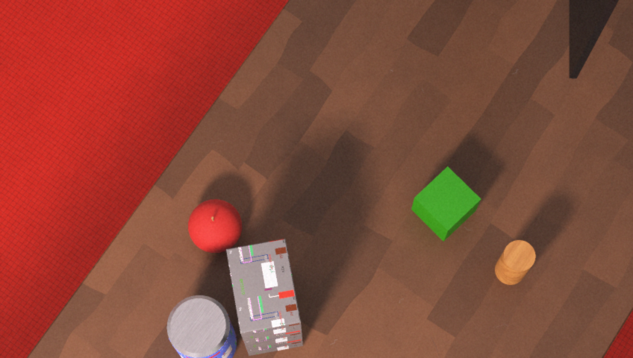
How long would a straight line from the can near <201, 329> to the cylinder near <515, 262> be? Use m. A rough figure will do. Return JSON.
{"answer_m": 0.3}
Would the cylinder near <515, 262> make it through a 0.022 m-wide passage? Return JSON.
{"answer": false}
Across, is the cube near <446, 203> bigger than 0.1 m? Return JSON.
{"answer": false}
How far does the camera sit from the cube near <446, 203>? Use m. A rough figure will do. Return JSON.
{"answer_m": 1.5}
